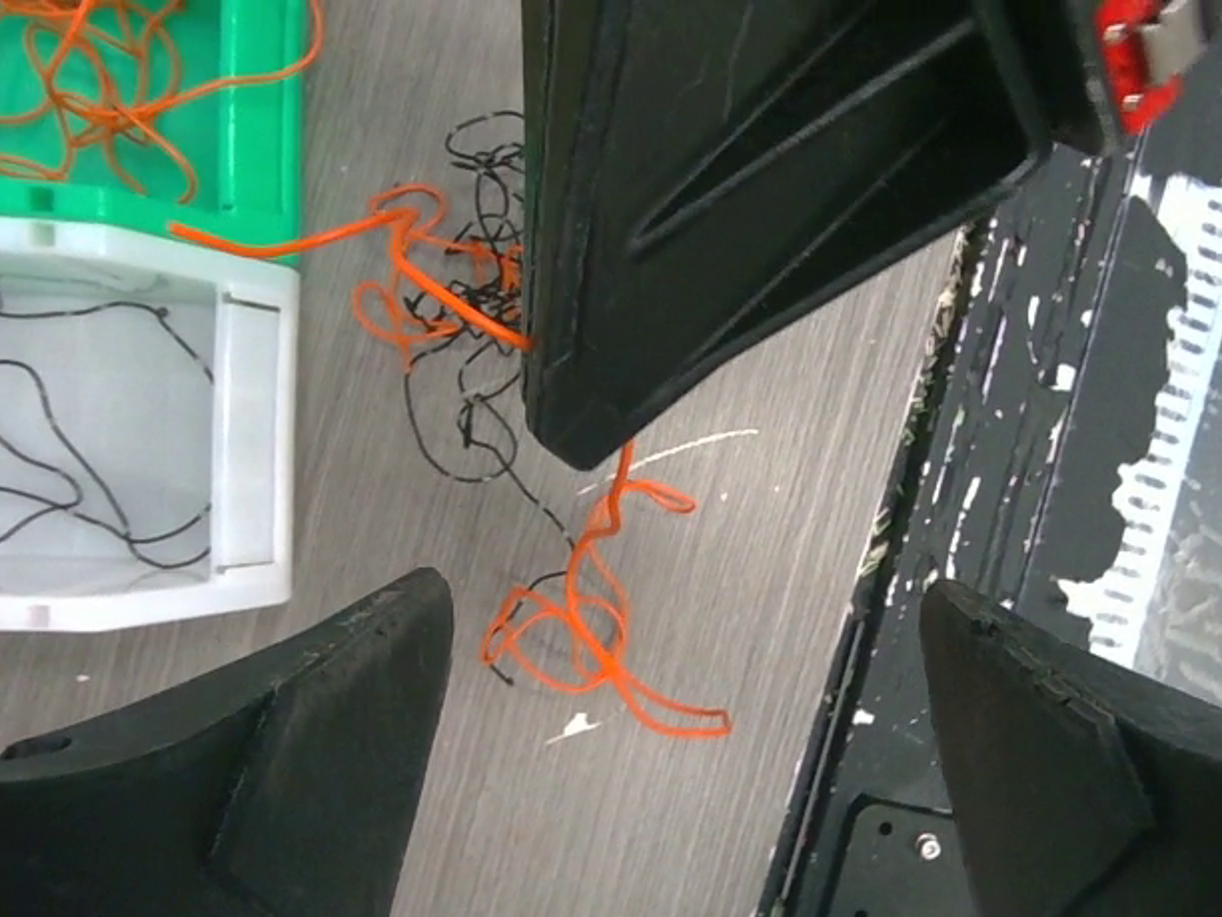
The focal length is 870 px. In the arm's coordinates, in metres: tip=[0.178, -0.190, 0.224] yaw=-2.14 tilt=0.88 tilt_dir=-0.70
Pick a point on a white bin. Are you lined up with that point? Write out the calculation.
White bin: pixel (100, 520)
Spot straight below the gripper: (611, 524)
Gap right in the picture ≈ -0.190 m
Gap up in the picture ≈ 0.003 m
Picture right, in the arm's axes = (cos(yaw), sin(yaw)) = (cos(-2.14), sin(-2.14)) = (-0.539, -0.842)
Picture up, in the arm's axes = (-sin(yaw), cos(yaw)) = (0.842, -0.539)
Move = gap right * picture right + gap up * picture up = -0.190 * (-0.539, -0.842) + 0.003 * (0.842, -0.539) = (0.105, 0.158) m
Target = tip + move = (0.178, -0.190) + (0.105, 0.158) = (0.283, -0.032) m
Distance to move = sqrt(0.105^2 + 0.158^2) = 0.190 m
Lined up (within 0.02 m)? 0.190 >= 0.02, so no
